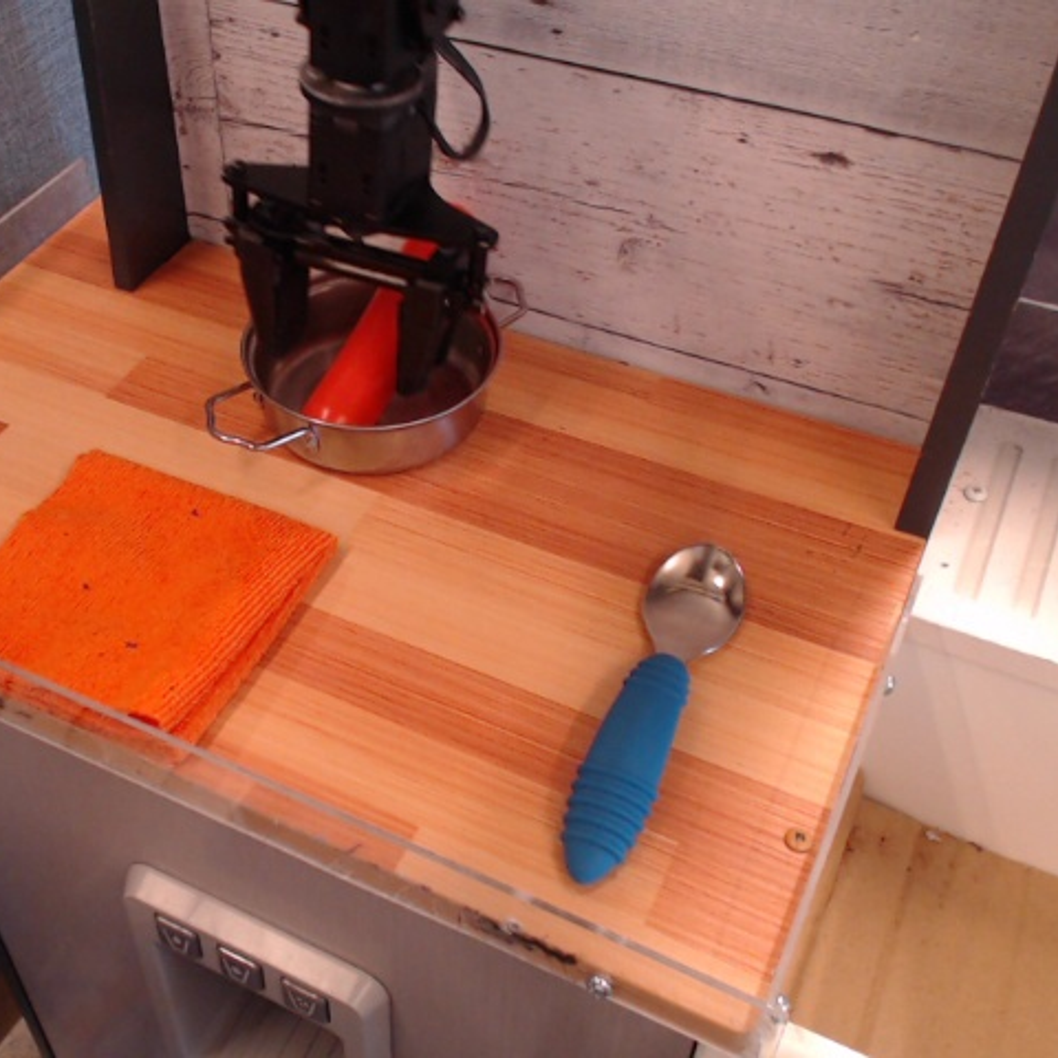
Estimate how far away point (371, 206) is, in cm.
44.9
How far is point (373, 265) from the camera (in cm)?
47.1
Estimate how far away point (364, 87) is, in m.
0.423
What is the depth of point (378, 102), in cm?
41.9
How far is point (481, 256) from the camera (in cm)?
45.4
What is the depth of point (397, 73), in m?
0.423
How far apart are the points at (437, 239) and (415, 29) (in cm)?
6.7
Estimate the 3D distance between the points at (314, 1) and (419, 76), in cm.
4.3
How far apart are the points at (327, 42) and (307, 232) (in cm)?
7.8
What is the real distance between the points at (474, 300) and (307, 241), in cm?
6.5
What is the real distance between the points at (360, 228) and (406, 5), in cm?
7.4
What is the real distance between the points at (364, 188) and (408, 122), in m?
0.026
